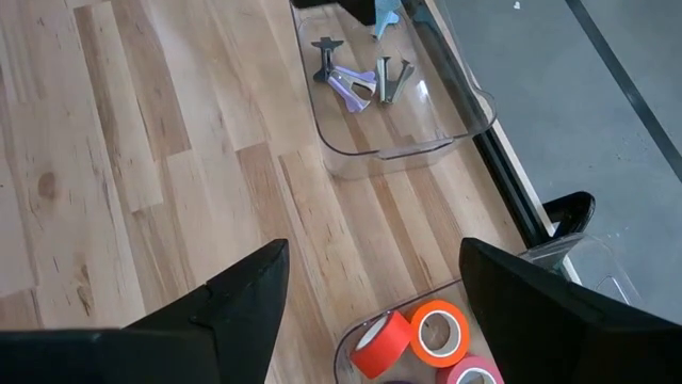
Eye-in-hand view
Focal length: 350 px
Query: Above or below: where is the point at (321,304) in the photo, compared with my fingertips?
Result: Below.
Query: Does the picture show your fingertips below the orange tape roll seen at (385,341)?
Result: No.
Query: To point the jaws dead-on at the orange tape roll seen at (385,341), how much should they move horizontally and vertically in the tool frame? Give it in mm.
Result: 22 mm to the right and 172 mm down.
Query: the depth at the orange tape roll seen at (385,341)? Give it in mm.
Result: Around 300 mm.
